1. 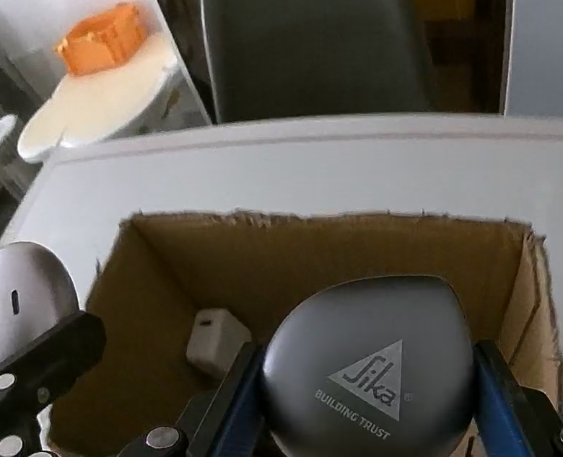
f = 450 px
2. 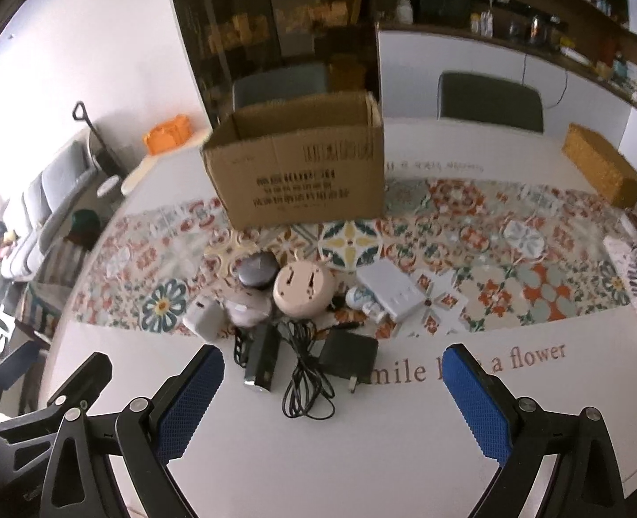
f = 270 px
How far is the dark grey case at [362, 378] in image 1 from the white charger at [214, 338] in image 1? About 22.5 cm.
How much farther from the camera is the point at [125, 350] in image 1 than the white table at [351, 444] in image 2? 4.0 cm.
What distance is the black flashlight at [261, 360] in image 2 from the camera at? About 25.7 cm.
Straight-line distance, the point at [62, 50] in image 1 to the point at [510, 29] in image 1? About 137.7 cm.
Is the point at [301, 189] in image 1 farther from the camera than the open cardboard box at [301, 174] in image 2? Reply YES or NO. YES.
